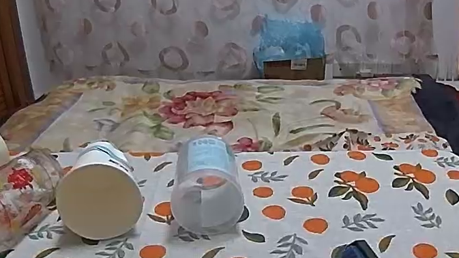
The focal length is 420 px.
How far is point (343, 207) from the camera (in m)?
0.344
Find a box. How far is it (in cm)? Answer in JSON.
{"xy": [305, 67], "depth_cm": 192.7}
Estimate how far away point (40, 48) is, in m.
2.442
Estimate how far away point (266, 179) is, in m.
0.408
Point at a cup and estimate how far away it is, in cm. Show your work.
Location: (100, 200)
Edges: (69, 170), (136, 220)
Size in the image = √((136 − 69)² + (220 − 170)²) = 84 px
Physical size ≈ 7.0 cm
Distance from the camera = focal length × physical size / size in the image = 420 × 7.0 / 84 = 35.0 cm
